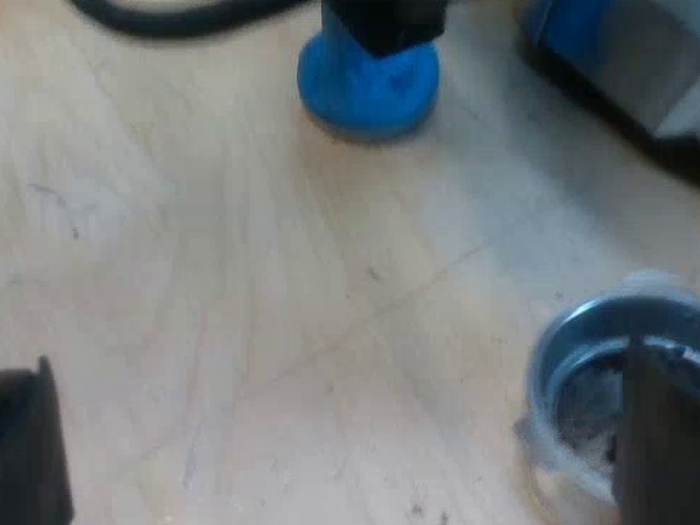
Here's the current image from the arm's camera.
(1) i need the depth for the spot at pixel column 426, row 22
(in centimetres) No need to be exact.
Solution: 23
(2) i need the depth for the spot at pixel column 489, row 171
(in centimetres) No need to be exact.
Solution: 29
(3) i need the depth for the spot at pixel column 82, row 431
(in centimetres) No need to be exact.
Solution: 25
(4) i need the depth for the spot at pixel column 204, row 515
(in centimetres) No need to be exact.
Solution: 24
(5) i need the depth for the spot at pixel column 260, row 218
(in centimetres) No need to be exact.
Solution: 29
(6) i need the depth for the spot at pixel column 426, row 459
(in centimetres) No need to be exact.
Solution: 24
